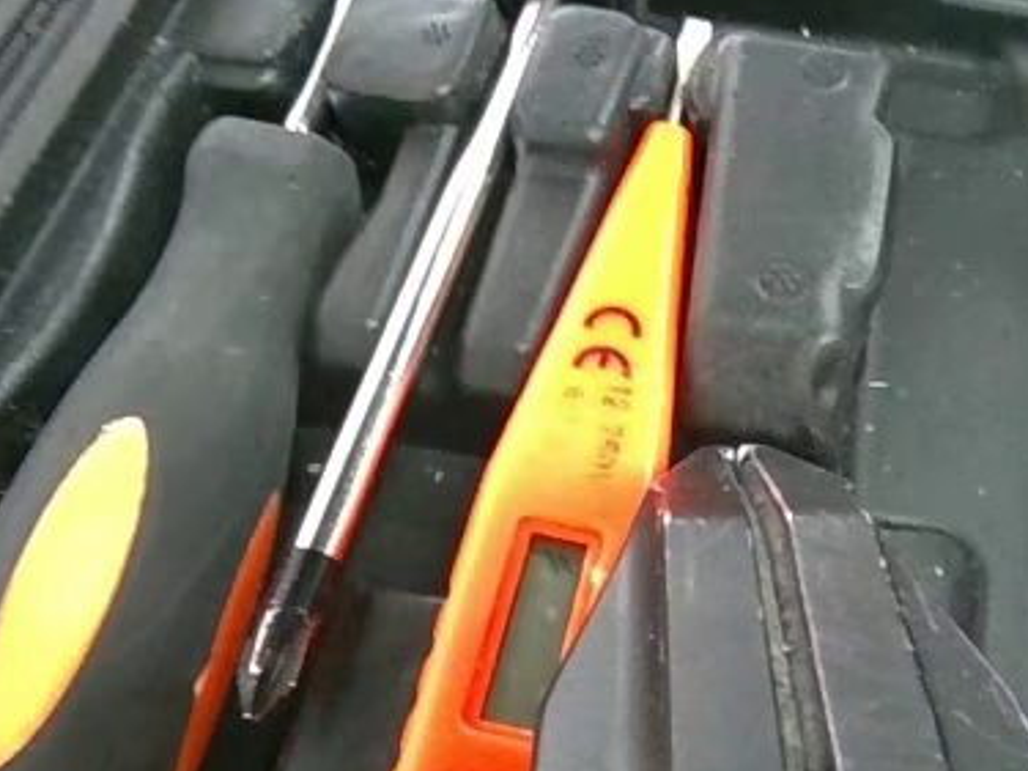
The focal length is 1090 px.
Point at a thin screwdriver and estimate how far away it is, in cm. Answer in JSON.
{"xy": [67, 703], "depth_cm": 8.8}
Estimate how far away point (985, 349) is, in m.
0.12
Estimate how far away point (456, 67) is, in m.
0.12
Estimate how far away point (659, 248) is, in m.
0.11
